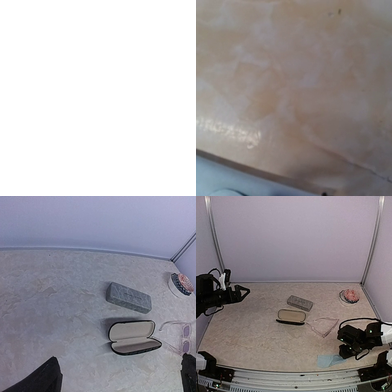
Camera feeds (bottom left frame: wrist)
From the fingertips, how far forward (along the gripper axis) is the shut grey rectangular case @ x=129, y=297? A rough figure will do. Looking down the gripper's axis, the fingertips are behind the shut grey rectangular case @ x=129, y=297 by 360 millimeters.
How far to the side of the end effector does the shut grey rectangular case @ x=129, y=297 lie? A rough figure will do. The lateral move that lines the hand up with the shut grey rectangular case @ x=129, y=297 is 33 millimeters right.
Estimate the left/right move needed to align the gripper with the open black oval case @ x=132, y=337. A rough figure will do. The sideways correction needed to align the end effector with the open black oval case @ x=132, y=337 is 38 millimeters right.
